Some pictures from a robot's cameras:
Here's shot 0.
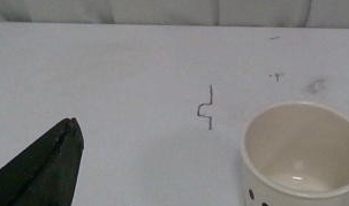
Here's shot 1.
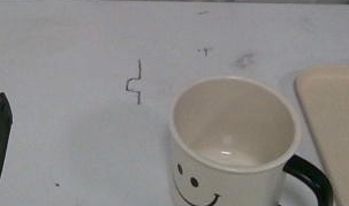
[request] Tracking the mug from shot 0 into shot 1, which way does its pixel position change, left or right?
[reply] left
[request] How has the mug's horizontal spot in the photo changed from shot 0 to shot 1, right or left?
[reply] left
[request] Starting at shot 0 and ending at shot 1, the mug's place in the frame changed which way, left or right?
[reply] left
